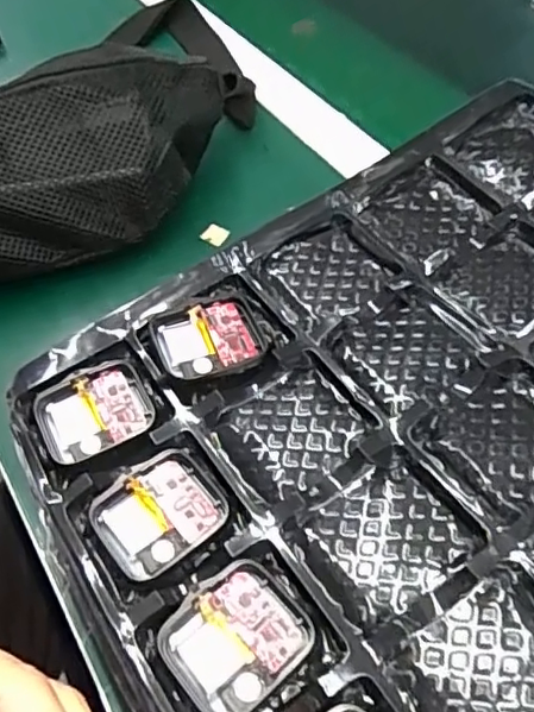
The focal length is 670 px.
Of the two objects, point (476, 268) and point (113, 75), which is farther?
point (113, 75)

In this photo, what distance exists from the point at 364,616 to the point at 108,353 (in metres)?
0.137

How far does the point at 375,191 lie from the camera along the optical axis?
315mm

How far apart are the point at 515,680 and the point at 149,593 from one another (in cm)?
11.2

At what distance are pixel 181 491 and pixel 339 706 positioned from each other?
8.4 centimetres

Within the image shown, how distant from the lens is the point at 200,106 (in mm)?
453

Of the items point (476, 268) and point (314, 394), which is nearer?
point (314, 394)

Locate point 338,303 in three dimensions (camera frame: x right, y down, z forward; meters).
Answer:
(0.029, -0.022, 0.286)

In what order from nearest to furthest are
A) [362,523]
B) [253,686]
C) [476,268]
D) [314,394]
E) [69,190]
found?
1. [253,686]
2. [362,523]
3. [314,394]
4. [476,268]
5. [69,190]

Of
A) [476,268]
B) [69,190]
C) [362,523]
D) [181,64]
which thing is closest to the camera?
[362,523]

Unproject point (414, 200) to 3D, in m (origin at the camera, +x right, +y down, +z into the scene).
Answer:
(0.068, -0.073, 0.320)

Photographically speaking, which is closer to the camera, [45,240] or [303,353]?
[303,353]

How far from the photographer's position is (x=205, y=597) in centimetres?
21.8

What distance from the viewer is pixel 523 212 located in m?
0.305

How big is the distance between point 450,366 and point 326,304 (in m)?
0.056

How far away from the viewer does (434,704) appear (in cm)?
20.4

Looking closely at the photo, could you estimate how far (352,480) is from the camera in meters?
0.242

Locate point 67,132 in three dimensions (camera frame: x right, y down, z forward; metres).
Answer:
(-0.124, -0.139, 0.403)

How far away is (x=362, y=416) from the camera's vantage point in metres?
0.256

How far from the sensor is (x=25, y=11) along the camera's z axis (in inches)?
31.91

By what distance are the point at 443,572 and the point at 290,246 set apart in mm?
147

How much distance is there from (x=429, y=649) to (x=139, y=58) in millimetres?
386

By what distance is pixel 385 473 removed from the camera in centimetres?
24.2
